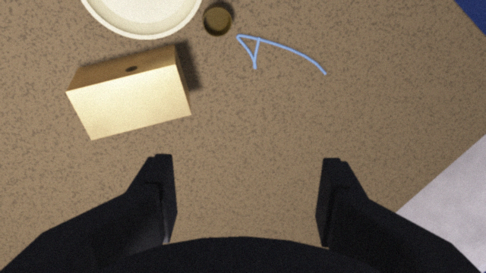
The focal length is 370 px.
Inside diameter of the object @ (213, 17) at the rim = 0.03 meters
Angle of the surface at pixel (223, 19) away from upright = 88°
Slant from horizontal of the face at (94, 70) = 90°
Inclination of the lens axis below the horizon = 55°
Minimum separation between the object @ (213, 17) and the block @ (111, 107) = 0.04 meters
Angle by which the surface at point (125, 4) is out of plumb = 90°
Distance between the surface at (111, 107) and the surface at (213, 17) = 0.16 meters
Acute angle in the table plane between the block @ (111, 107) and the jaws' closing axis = 12°
